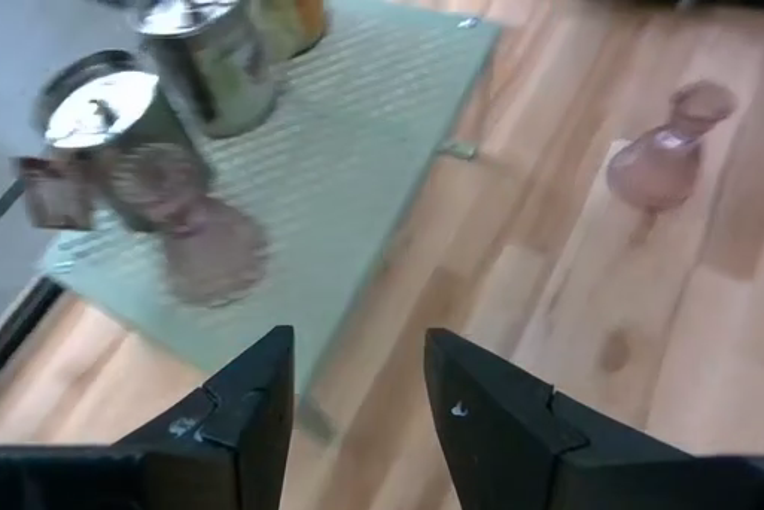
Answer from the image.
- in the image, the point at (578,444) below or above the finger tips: Below.
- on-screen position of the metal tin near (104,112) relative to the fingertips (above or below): Above.
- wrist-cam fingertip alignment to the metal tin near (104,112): 12.5 centimetres left and 4.9 centimetres up.
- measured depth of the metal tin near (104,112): 26.2 centimetres.
